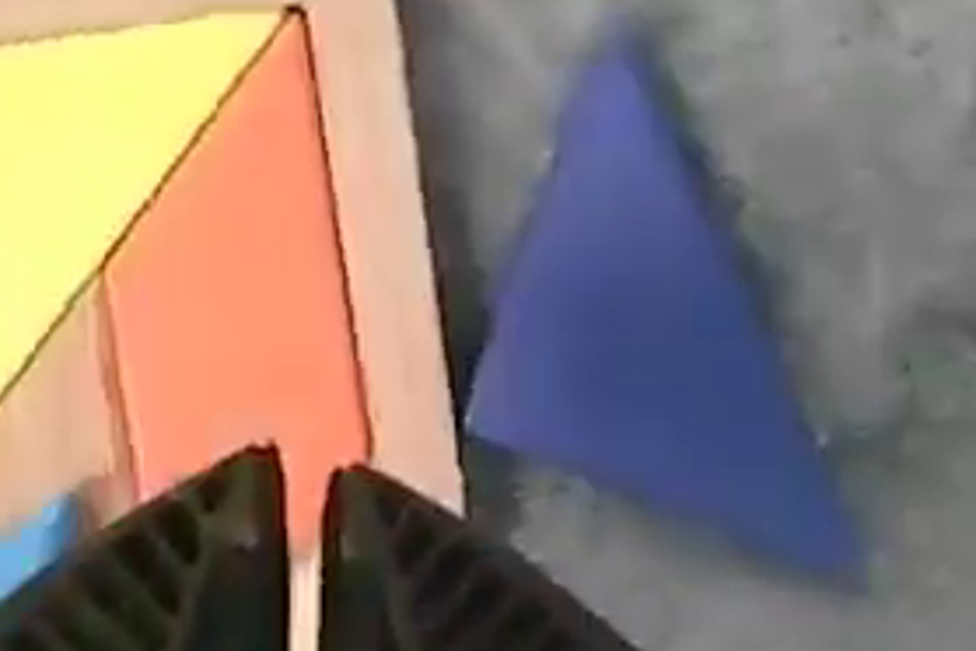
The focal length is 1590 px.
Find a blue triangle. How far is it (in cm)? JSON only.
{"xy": [645, 341], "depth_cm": 17.2}
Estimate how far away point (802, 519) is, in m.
0.174
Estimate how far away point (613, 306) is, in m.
0.171
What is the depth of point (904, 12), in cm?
17.7
